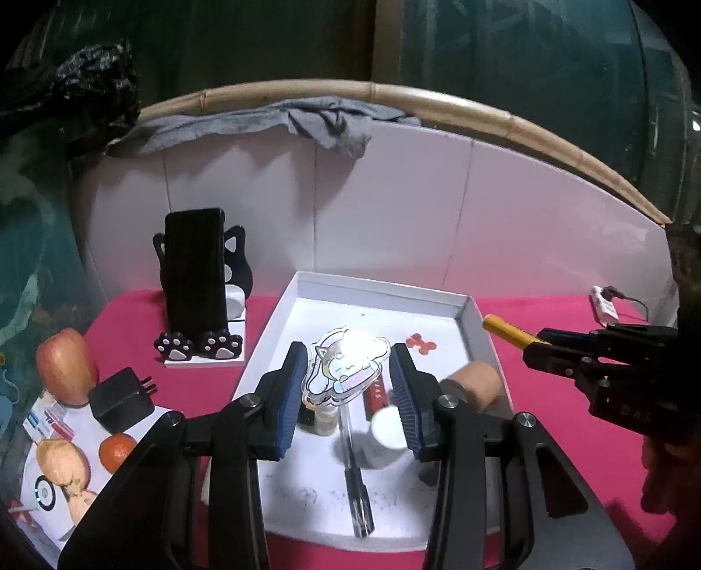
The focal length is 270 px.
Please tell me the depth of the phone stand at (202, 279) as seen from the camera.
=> 0.264 metres.
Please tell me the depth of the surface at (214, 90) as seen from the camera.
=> 0.239 metres.
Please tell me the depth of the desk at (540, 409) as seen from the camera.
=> 0.240 metres.
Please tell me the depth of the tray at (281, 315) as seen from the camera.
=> 0.315 metres.
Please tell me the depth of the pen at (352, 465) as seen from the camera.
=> 0.194 metres.
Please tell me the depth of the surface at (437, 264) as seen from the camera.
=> 0.379 metres.
